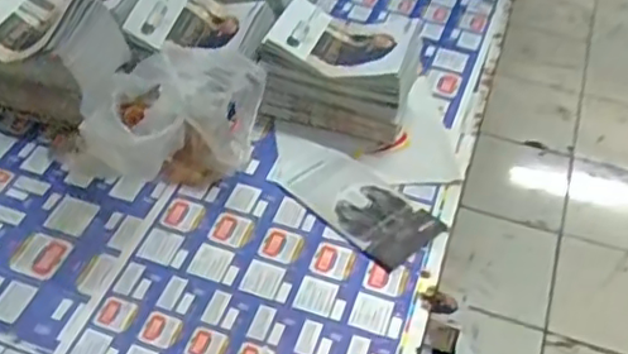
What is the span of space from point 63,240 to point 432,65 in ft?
1.945

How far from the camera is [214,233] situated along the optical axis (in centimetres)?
81.0

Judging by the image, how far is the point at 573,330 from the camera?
1.603 metres

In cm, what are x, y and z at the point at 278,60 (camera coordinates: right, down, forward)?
(-4.5, -14.7, 91.4)

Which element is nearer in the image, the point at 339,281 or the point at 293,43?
the point at 339,281

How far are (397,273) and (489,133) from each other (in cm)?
130.6

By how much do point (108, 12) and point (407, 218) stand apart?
17.83 inches

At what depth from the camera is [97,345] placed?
692 mm

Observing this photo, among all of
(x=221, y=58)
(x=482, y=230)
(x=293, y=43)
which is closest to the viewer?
(x=221, y=58)

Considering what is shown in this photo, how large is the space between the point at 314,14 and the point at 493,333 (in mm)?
922

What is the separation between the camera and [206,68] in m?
0.819

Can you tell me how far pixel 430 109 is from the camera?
3.373 ft

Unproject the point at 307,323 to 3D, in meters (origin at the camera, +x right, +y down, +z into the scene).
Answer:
(-0.006, 0.146, 0.730)

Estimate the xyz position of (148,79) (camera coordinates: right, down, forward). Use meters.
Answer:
(-0.166, -0.098, 0.723)

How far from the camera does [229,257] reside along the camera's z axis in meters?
0.792

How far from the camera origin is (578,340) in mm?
1587

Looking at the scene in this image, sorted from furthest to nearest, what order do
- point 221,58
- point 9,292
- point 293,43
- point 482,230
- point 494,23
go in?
point 482,230 > point 494,23 > point 293,43 > point 221,58 > point 9,292

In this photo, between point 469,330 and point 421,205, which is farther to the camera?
point 469,330

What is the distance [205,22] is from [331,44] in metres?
0.184

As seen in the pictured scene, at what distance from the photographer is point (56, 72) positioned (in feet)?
2.814

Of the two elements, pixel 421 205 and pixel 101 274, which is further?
pixel 421 205

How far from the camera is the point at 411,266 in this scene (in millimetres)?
796

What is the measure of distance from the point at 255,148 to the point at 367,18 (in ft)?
1.346
